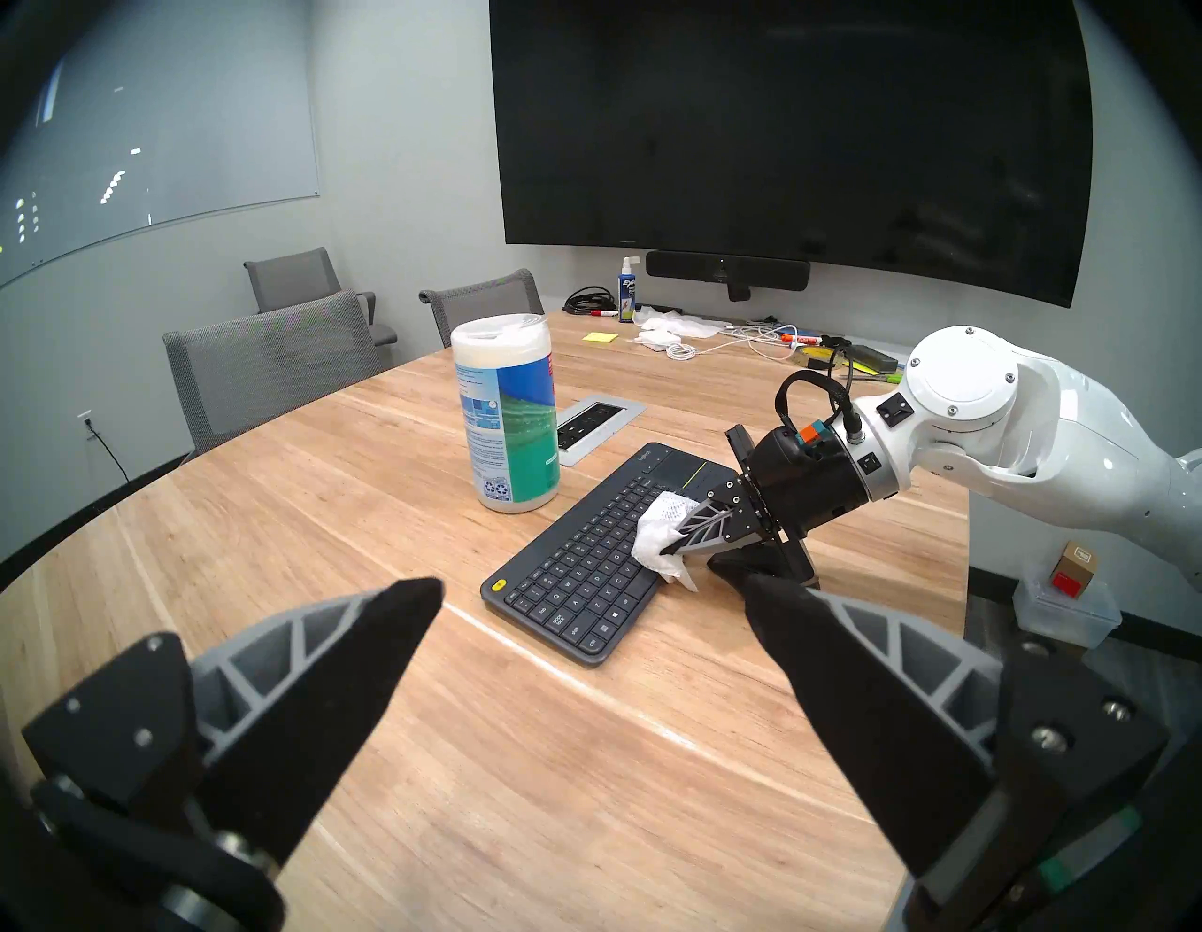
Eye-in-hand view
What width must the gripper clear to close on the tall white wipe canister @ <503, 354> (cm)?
approximately 10.1 cm
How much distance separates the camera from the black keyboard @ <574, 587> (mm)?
approximately 420 mm
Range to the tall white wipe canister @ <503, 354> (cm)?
approximately 45.0 cm
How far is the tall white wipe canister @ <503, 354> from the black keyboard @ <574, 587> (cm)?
approximately 23.7 cm
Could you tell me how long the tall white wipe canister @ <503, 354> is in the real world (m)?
approximately 0.225 m
